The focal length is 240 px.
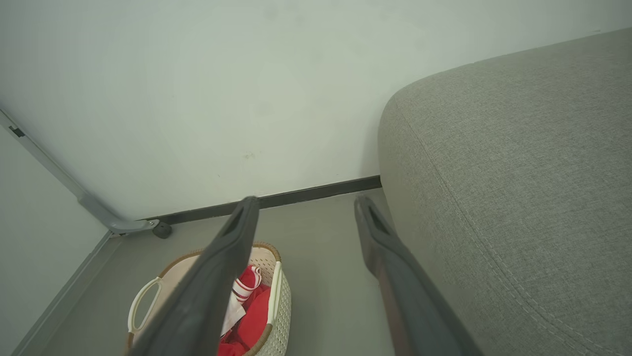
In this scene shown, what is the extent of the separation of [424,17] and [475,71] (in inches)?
6.36

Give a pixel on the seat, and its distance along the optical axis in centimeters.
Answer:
(518, 172), 22.0 centimeters

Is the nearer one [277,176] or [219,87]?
[219,87]

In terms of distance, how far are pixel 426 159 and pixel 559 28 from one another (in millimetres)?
449

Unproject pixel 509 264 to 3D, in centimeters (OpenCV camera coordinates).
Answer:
(15.3, 5.1, 18.5)

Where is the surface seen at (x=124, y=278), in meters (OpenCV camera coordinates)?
(-0.616, 0.256, 0.760)

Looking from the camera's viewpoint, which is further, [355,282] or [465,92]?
[355,282]

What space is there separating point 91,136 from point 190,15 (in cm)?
47.6

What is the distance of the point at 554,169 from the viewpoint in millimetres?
205

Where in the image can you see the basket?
(281, 291)

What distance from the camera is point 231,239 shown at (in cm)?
8.6

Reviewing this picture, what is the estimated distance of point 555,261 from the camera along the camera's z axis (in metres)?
0.167

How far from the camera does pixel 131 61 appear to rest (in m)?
0.529

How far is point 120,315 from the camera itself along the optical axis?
0.660 metres

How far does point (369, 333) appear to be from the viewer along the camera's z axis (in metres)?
0.469

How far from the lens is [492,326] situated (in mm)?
185

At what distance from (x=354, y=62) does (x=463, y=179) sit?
1.247ft

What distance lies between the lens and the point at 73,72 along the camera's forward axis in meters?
0.547

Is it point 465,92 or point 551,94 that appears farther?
point 465,92
